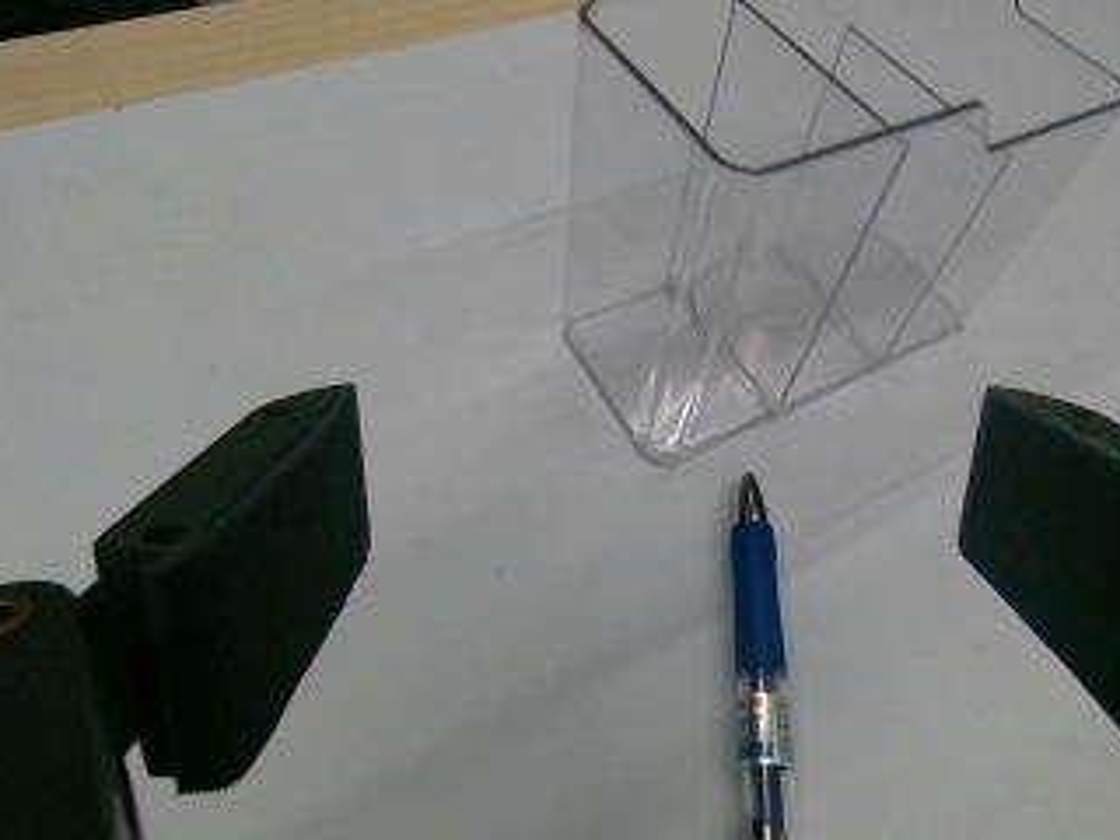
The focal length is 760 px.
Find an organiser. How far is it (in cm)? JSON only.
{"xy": [831, 152], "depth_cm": 13.9}
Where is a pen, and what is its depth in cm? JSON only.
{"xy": [754, 537], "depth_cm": 19.4}
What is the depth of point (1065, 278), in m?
0.267
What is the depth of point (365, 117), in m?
0.289
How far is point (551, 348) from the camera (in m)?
0.236
